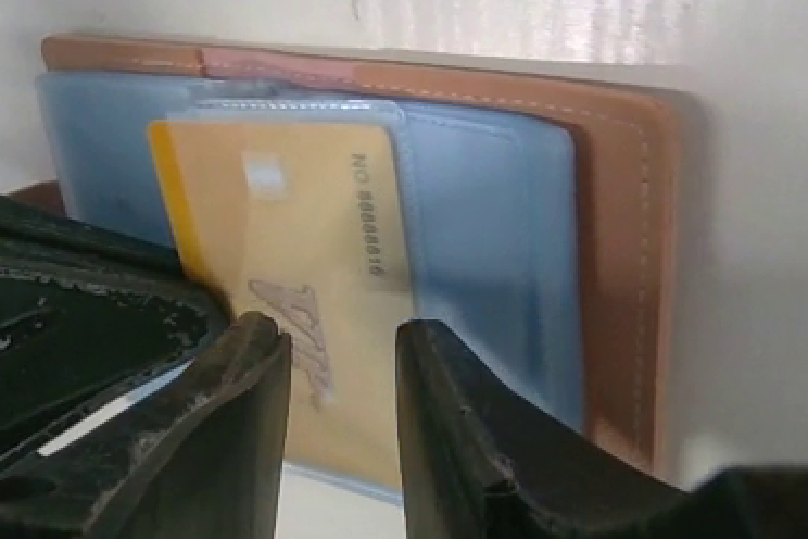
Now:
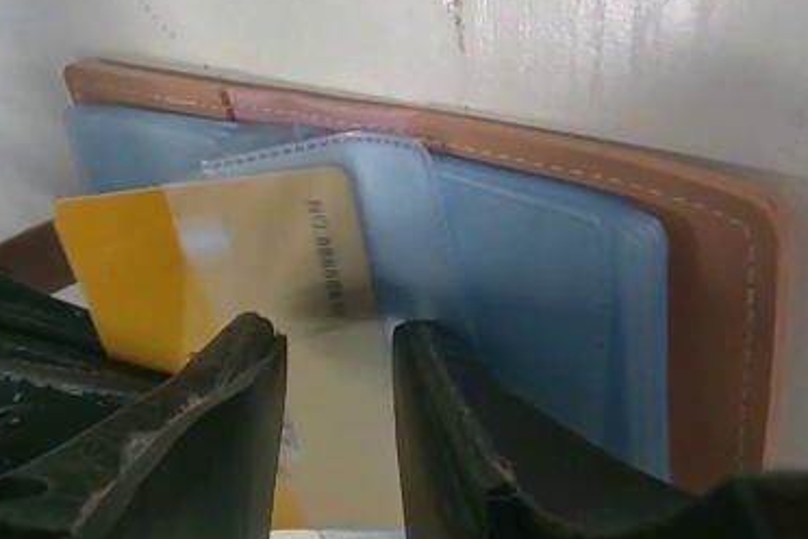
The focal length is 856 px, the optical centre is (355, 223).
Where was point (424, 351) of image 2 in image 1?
on the gripper
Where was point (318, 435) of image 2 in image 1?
hidden
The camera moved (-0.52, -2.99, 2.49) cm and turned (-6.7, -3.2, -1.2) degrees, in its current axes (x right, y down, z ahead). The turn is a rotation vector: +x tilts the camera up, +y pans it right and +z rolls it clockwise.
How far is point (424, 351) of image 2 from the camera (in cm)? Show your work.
Match in image 1: it moves with the camera, so can't triangulate
Depth ≈ 11.9 cm
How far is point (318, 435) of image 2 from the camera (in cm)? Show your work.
Match in image 1: hidden, so can't triangulate
Depth ≈ 16.9 cm
